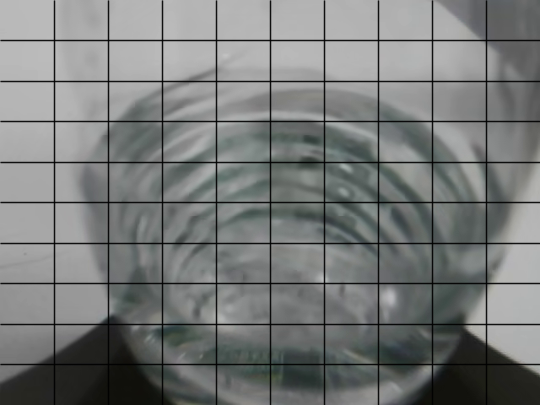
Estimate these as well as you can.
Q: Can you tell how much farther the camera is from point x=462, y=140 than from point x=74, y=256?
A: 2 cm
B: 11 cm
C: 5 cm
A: B
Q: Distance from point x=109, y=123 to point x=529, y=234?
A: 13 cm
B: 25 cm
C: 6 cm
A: B
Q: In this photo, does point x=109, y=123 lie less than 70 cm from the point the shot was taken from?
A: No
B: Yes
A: B
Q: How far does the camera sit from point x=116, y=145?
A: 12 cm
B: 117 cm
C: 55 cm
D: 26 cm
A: D
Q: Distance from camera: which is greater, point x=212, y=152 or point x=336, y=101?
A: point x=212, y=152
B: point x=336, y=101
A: B
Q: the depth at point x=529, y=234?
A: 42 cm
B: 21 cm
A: B
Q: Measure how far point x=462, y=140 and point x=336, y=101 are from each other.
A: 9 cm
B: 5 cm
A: A
